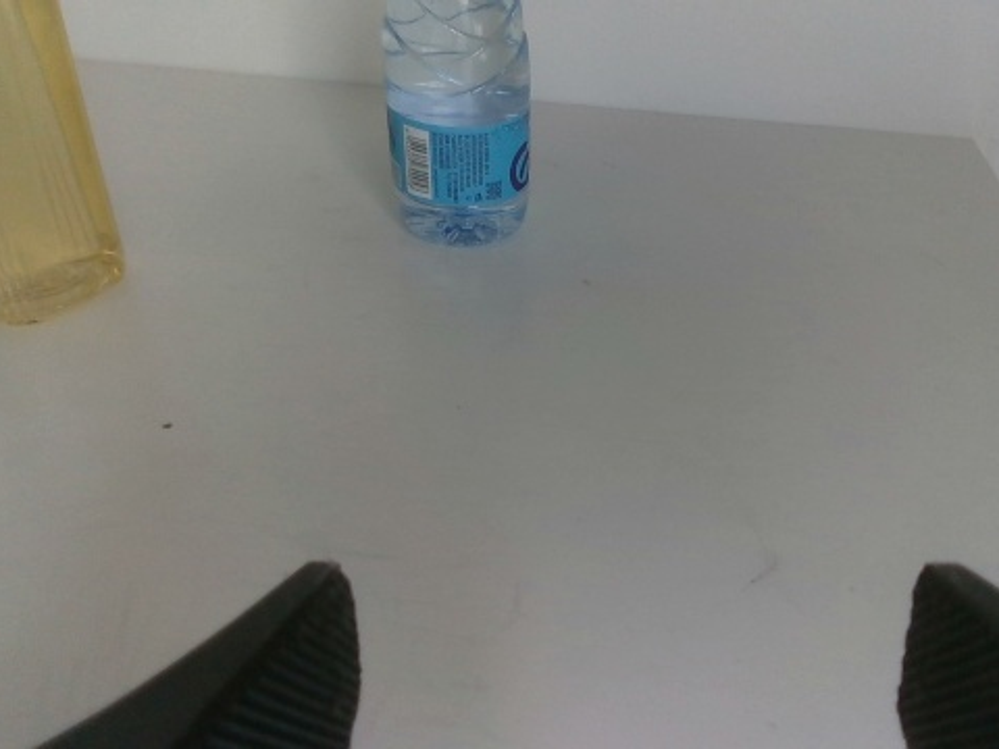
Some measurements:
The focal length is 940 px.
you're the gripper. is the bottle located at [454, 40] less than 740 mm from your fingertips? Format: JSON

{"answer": true}

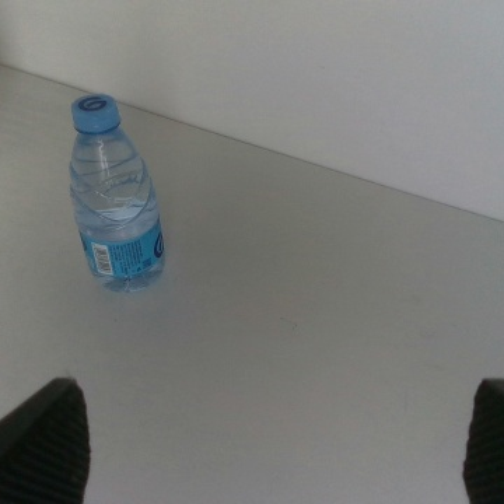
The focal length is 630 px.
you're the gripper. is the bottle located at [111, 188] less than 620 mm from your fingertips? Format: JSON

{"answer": true}

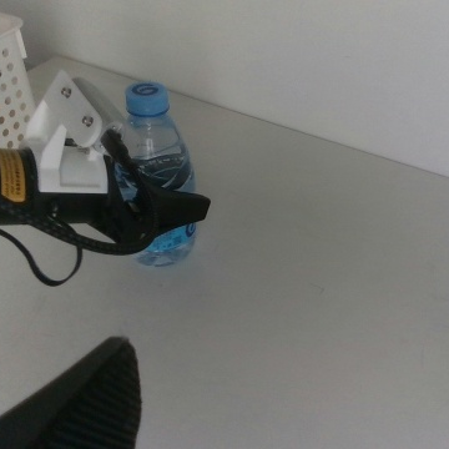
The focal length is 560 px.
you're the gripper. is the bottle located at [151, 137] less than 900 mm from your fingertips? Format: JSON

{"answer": true}

